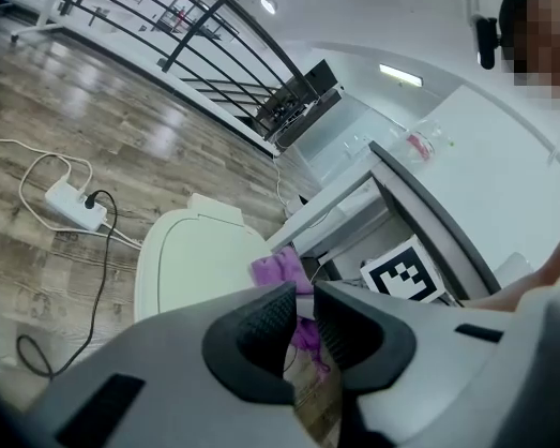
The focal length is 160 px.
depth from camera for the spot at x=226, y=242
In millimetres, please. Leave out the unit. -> 251
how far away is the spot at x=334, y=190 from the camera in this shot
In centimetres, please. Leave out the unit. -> 53.0
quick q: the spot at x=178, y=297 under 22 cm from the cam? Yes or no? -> Yes.
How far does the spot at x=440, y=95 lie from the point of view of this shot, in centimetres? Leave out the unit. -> 144.6
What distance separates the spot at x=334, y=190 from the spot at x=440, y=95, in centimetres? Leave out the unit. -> 338.6
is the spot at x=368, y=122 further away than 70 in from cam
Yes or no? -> Yes.
